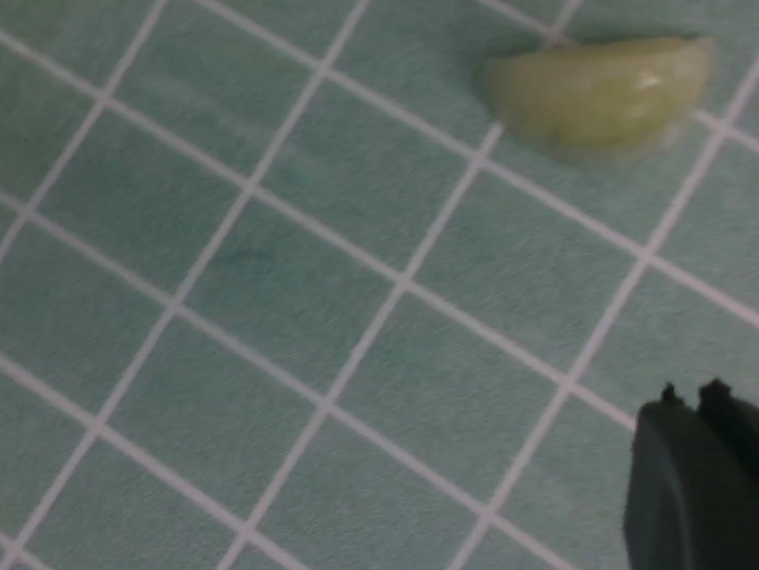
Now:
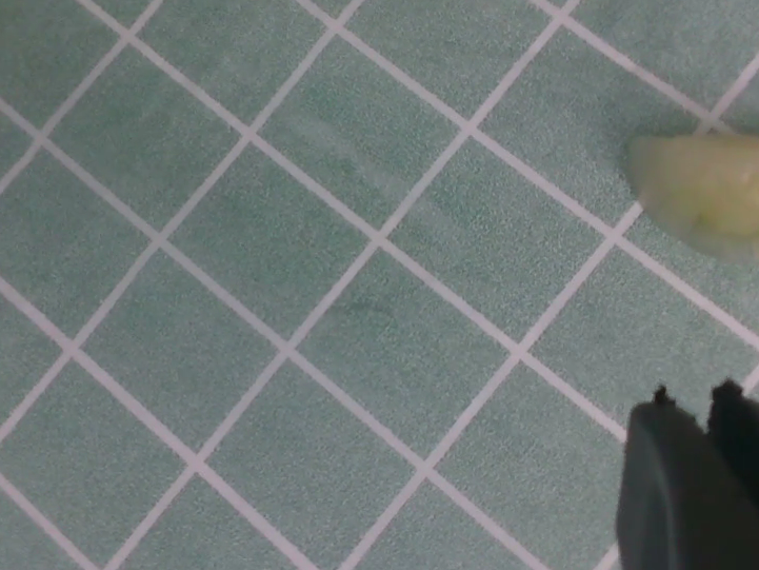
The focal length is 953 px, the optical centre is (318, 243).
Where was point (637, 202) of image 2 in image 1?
[496, 123]
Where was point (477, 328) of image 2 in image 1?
[358, 263]
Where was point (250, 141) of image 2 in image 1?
[105, 105]
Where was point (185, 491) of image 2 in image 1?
[89, 455]
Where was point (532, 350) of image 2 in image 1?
[415, 278]
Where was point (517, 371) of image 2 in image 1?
[404, 300]
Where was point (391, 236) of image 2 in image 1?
[262, 183]
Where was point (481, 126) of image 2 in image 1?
[335, 66]
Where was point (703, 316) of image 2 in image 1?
[575, 226]
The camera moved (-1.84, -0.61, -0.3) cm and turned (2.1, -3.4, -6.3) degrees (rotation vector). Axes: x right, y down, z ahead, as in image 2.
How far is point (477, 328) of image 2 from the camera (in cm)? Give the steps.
Match in image 1: (358, 263)
Lens distortion: small
Without the rotation = (358, 263) rotated by (-2.1, 3.4, 6.3) degrees = (410, 305)
Parallax in x = 410 − 477 = -67 px
Pixels from centre = 410 − 318 = 92 px
Depth = (focal length × move right − pixels from centre × move ahead) / parallax = (953 × (-1.84) − 92 × (-0.3)) / (-67) = (-1753.52 − (-27.6)) / (-67) = -1725.92 / (-67) = 25.8 cm
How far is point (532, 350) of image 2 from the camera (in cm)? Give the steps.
Match in image 1: (415, 278)
Lens distortion: small
Without the rotation = (415, 278) rotated by (-2.1, 3.4, 6.3) degrees = (466, 327)
Parallax in x = 466 − 532 = -66 px
Pixels from centre = 466 − 318 = 148 px
Depth = (focal length × move right − pixels from centre × move ahead) / parallax = (953 × (-1.84) − 148 × (-0.3)) / (-66) = (-1753.52 − (-44.4)) / (-66) = -1709.12 / (-66) = 25.9 cm
